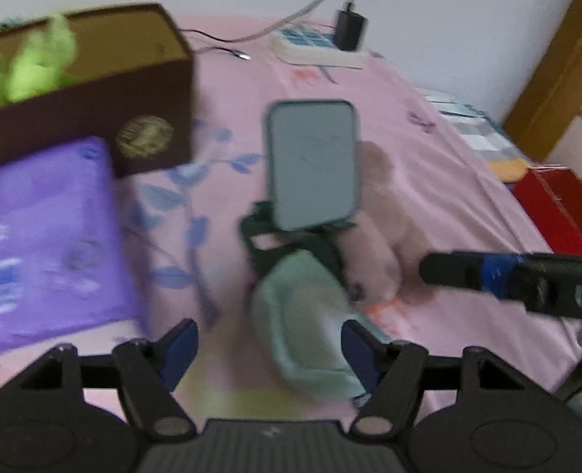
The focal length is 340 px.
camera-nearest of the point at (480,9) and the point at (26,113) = the point at (26,113)
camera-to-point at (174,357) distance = 108 mm
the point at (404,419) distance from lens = 62 mm
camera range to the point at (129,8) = 319 mm
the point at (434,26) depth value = 792 mm
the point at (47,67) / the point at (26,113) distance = 69 mm
